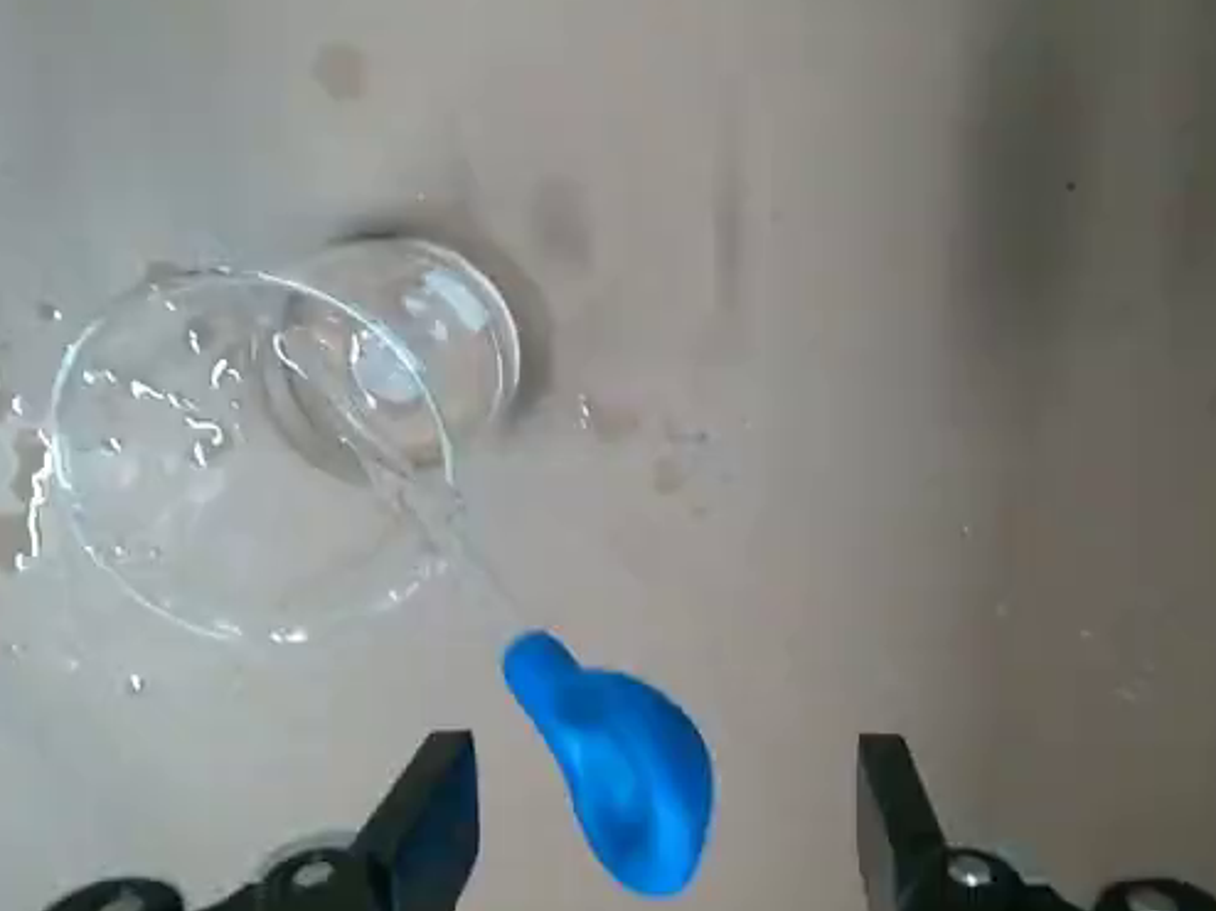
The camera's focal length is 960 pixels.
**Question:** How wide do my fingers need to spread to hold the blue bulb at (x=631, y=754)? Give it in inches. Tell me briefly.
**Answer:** The width of the blue bulb at (x=631, y=754) is 0.9 inches.

